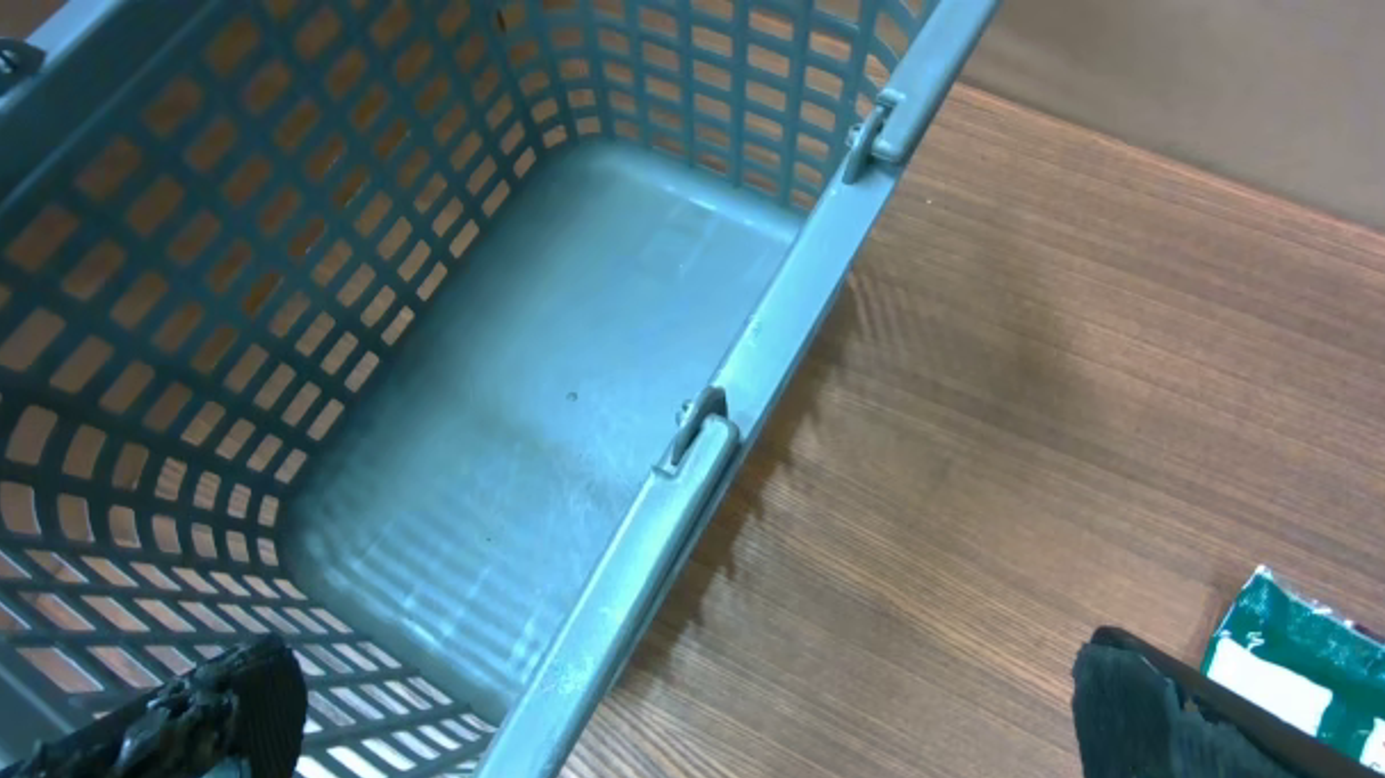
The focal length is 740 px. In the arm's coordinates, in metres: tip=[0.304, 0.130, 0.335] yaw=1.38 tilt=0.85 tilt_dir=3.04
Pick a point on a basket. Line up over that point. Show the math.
Basket: pixel (407, 252)
Where the gripper would land: (749, 708)
Gap right in the picture: about -0.197 m
Gap up in the picture: about 0.252 m
Picture right, in the arm's axes = (cos(yaw), sin(yaw)) = (cos(1.38), sin(1.38)) = (0.190, 0.982)
Picture up, in the arm's axes = (-sin(yaw), cos(yaw)) = (-0.982, 0.190)
Move = gap right * picture right + gap up * picture up = -0.197 * (0.190, 0.982) + 0.252 * (-0.982, 0.190) = (-0.285, -0.146) m
New position = tip + move = (0.304, 0.130) + (-0.285, -0.146) = (0.019, -0.016) m
Distance to move = sqrt((-0.285)^2 + (-0.146)^2) = 0.320 m
Lined up already (within 0.02 m)? 0.320 >= 0.02, so no
